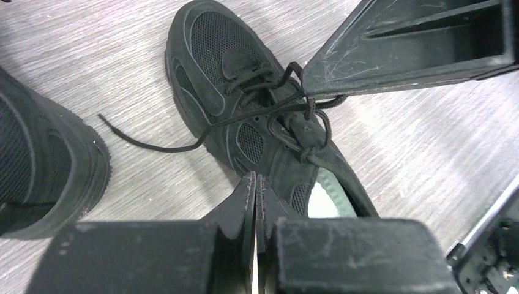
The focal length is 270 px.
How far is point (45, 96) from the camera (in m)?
0.22
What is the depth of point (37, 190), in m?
0.14
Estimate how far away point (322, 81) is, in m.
0.13
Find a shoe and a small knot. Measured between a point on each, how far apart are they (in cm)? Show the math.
Shoe: pixel (54, 155), depth: about 15.7 cm
Small knot: pixel (310, 151), depth: about 17.7 cm
Gap across the image: about 15.7 cm
Depth gap = 17.7 - 15.7 = 2.0 cm
Total distance = sqrt(gap across the image^2 + depth gap^2) = sqrt(15.7^2 + 2.0^2) = 15.8 cm
